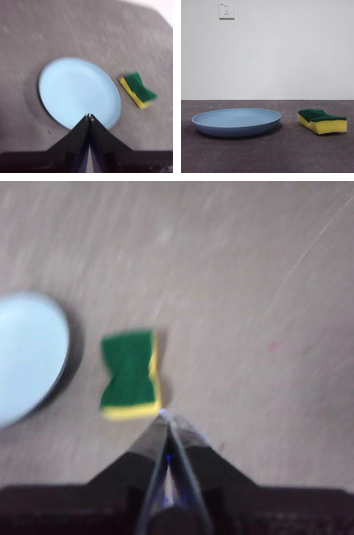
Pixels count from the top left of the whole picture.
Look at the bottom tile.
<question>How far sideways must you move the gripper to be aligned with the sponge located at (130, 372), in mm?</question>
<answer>44 millimeters to the left.</answer>
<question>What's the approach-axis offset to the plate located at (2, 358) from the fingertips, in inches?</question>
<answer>12.7 inches.</answer>
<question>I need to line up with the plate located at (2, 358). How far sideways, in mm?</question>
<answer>234 millimeters to the left.</answer>
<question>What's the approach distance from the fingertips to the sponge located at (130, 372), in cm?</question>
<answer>23.0 centimeters.</answer>
